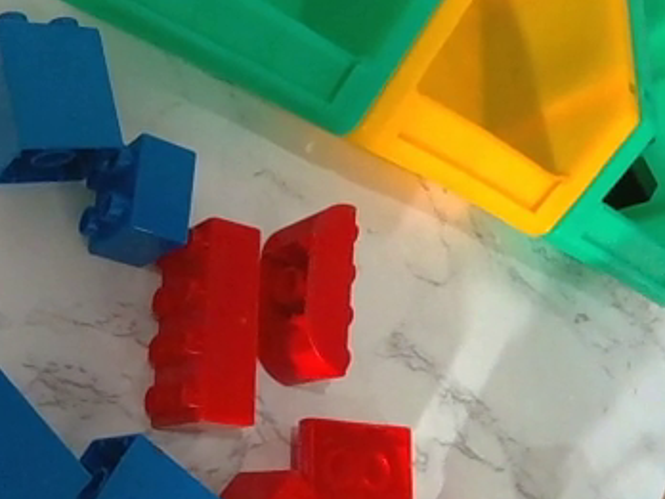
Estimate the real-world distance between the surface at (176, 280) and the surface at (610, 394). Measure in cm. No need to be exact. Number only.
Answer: 28
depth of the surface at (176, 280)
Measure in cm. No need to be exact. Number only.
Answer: 24
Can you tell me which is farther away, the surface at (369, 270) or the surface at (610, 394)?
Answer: surface at (610, 394)
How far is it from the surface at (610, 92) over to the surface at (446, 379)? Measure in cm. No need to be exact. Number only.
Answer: 15
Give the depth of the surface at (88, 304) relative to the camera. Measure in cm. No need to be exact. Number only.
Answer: 23
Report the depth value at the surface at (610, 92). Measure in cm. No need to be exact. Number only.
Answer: 34
